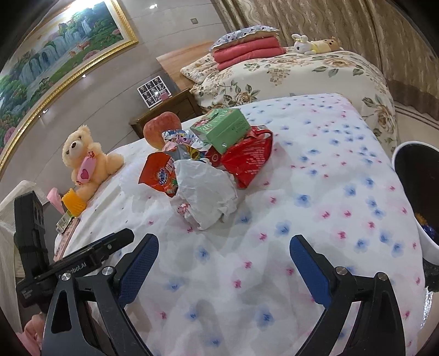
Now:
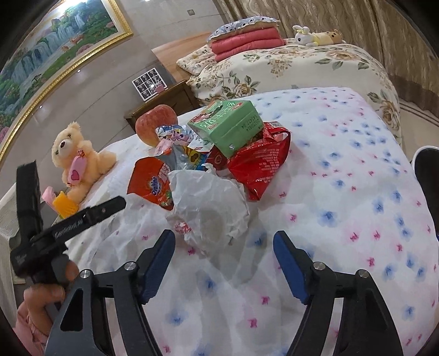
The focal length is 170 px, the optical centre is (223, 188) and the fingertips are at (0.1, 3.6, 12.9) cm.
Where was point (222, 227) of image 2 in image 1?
[214, 203]
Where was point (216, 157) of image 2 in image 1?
[213, 156]
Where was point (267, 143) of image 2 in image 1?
[253, 142]
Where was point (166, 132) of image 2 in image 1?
[171, 136]
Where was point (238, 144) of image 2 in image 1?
[230, 143]
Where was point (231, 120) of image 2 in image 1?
[224, 124]
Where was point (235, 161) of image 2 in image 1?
[227, 157]
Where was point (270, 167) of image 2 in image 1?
[257, 162]
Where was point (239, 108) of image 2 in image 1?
[230, 114]
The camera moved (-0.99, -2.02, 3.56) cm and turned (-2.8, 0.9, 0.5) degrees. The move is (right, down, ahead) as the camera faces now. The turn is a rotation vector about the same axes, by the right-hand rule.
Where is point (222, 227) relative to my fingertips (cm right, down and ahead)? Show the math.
Same point in image 1: (214, 203)
Lens distortion: small
With the camera's turn undone = (214, 203) rotated by (2.8, -0.9, -0.5) degrees = (211, 195)
Parallax in y = 195 - 227 = -32 px
Pixels from centre = 195 - 188 = 7 px
Depth = (focal length · move down - pixels from centre · move ahead) / parallax = (170 · (-2.02) - 7 · 3.56) / (-32) = (-343.4 - 24.92) / (-32) = -368.32 / (-32) = 11.5 cm
Right of the camera = (x - centre x) · depth / focal length = (222 - 223) · 11.5 / 170 = -0.1 cm
Down from the camera = (y - centre y) · depth / focal length = (227 - 188) · 11.5 / 170 = 2.6 cm
Offset = (right, down, depth) - fingertips = (-0.1, 2.6, 11.5) - (0.1, 3.6, 12.9) = (-0.2, -1.0, -1.4) cm
Between the fingers? maybe
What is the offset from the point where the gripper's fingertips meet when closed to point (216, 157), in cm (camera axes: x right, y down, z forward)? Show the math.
Same point in image 1: (213, 156)
Lens distortion: small
With the camera's turn undone = (213, 156) rotated by (2.8, -0.9, -0.5) degrees = (210, 147)
Parallax in y = 147 - 157 = -10 px
Pixels from centre = 147 - 188 = -41 px
Depth = (focal length · move down - pixels from centre · move ahead) / parallax = (170 · (-2.02) - (-41) · 3.56) / (-10) = (-343.4 - (-145.96)) / (-10) = -197.44 / (-10) = 19.7 cm
Right of the camera = (x - centre x) · depth / focal length = (216 - 223) · 19.7 / 170 = -0.8 cm
Down from the camera = (y - centre y) · depth / focal length = (157 - 188) · 19.7 / 170 = -3.6 cm
Offset = (right, down, depth) - fingertips = (-0.8, -3.6, 19.7) - (0.1, 3.6, 12.9) = (-0.9, -7.2, 6.8) cm
Between the fingers? no
